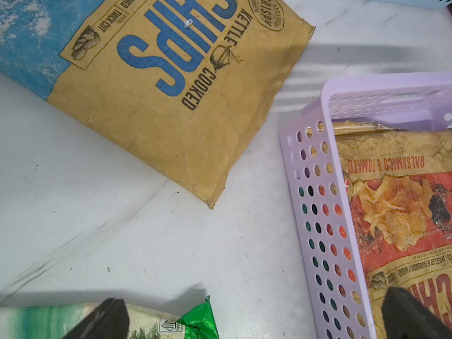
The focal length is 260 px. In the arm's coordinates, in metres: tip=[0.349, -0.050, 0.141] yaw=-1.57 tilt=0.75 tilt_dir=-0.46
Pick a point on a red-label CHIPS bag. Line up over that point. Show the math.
Red-label CHIPS bag: pixel (409, 209)
Spot straight below the gripper: (181, 255)
Error right in the image ≈ 0.231 m
Error up in the image ≈ 0.035 m
Image right, in the arm's axes = (cos(yaw), sin(yaw)) = (cos(-1.57), sin(-1.57)) = (0.001, -1.000)
Image up, in the arm's axes = (-sin(yaw), cos(yaw)) = (1.000, 0.001)
Move = error right · image right + error up · image up = 0.231 · (0.001, -1.000) + 0.035 · (1.000, 0.001) = (0.035, -0.231) m
Target = tip + move = (0.349, -0.050) + (0.035, -0.231) = (0.384, -0.281) m
Distance to move = √(0.035² + (-0.231)²) = 0.234 m
Already lined up (within 0.02 m)? 0.234 ≥ 0.02, so no
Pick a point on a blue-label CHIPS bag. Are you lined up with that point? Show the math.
Blue-label CHIPS bag: pixel (162, 49)
Spot straight below the gripper: (181, 255)
Error right in the image ≈ -0.024 m
Error up in the image ≈ 0.150 m
Image right, in the arm's axes = (cos(yaw), sin(yaw)) = (cos(-1.57), sin(-1.57)) = (0.001, -1.000)
Image up, in the arm's axes = (-sin(yaw), cos(yaw)) = (1.000, 0.001)
Move = error right · image right + error up · image up = -0.024 · (0.001, -1.000) + 0.150 · (1.000, 0.001) = (0.150, 0.024) m
Target = tip + move = (0.349, -0.050) + (0.150, 0.024) = (0.499, -0.026) m
Distance to move = √(0.150² + 0.024²) = 0.152 m
Lined up (within 0.02 m)? 0.152 ≥ 0.02, so no
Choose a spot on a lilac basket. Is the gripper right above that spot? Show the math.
Lilac basket: pixel (417, 83)
Spot straight below the gripper: (181, 255)
Error right in the image ≈ 0.174 m
Error up in the image ≈ 0.131 m
Image right, in the arm's axes = (cos(yaw), sin(yaw)) = (cos(-1.57), sin(-1.57)) = (0.001, -1.000)
Image up, in the arm's axes = (-sin(yaw), cos(yaw)) = (1.000, 0.001)
Move = error right · image right + error up · image up = 0.174 · (0.001, -1.000) + 0.131 · (1.000, 0.001) = (0.131, -0.174) m
Target = tip + move = (0.349, -0.050) + (0.131, -0.174) = (0.480, -0.224) m
Distance to move = √(0.131² + (-0.174)²) = 0.218 m
Lined up (within 0.02 m)? 0.218 ≥ 0.02, so no
